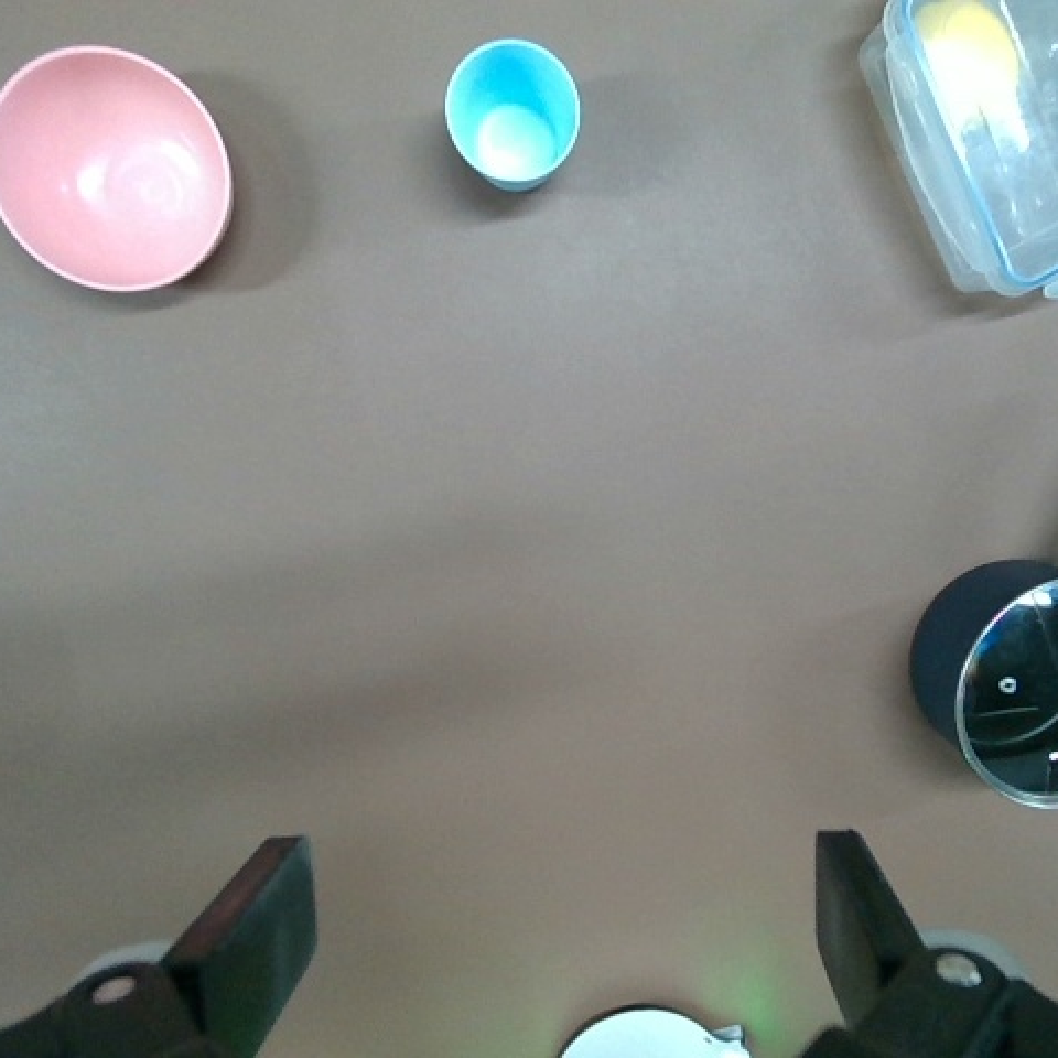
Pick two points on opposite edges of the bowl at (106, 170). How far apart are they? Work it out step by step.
Real size: about 13.9 cm
Opposite edges: (106, 47), (106, 289)
Size in the image = 289 - 47 = 242 px
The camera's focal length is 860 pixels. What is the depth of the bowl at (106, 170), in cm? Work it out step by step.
Distance from the camera = focal length * real size / size in the image = 860 * 13.9 / 242 = 49.4 cm
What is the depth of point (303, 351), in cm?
57.2
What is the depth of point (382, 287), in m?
0.570
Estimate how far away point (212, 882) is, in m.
0.634
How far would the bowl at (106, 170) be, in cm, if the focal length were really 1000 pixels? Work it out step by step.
Distance from the camera = focal length * real size / size in the image = 1000 * 13.9 / 242 = 57.4 cm
